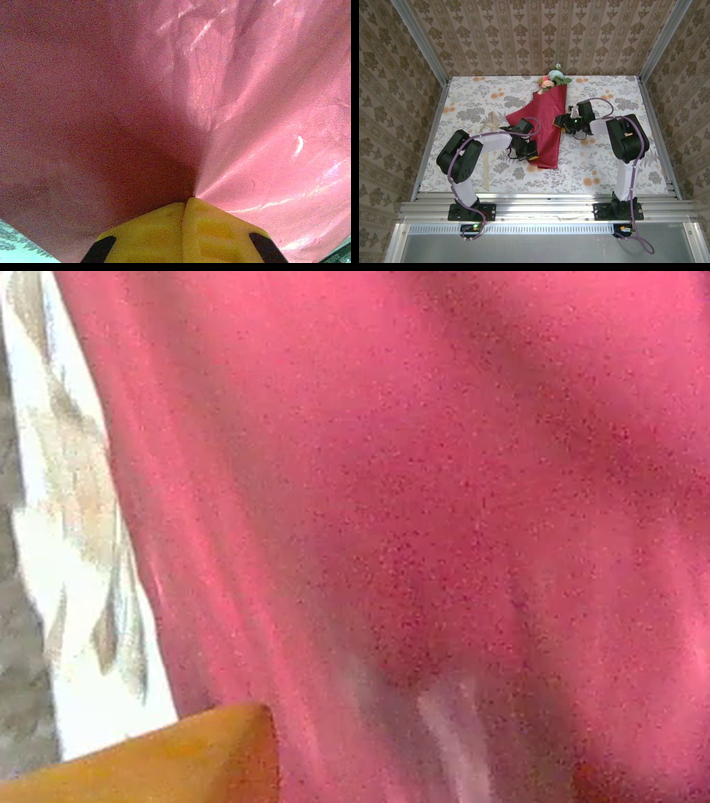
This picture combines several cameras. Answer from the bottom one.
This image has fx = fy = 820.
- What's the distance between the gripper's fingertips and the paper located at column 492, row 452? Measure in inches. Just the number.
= 1.4
